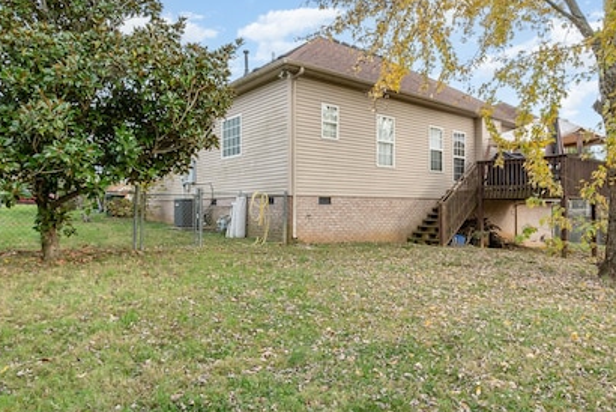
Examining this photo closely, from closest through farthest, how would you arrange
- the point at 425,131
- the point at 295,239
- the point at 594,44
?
the point at 594,44, the point at 295,239, the point at 425,131

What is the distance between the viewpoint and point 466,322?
4806 millimetres

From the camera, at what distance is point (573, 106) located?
26.0 feet

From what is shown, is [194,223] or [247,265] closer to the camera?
[247,265]

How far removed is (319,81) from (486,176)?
6.04m

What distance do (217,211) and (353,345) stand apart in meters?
10.4

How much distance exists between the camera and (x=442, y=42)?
29.7ft

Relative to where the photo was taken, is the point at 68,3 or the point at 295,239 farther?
the point at 295,239

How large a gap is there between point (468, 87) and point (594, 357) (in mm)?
6664

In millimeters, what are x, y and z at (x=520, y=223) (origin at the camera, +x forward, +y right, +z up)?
(16445, 8175, -670)

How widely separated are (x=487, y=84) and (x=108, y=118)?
6860 mm

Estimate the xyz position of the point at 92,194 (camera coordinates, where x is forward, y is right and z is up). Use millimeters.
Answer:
(6530, -3207, 165)

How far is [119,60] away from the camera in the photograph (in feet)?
20.6

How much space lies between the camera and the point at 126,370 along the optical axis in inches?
136

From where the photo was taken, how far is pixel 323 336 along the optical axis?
4294 millimetres

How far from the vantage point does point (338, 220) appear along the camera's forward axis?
38.5 ft

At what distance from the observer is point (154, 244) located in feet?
31.8

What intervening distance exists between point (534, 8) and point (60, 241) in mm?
11242

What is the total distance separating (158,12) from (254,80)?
423 cm

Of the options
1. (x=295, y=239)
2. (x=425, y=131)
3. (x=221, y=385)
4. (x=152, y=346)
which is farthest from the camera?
(x=425, y=131)

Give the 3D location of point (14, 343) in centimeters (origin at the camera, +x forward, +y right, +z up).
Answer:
(380, -254, -119)

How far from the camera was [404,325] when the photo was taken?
183 inches

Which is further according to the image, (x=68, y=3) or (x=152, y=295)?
(x=68, y=3)
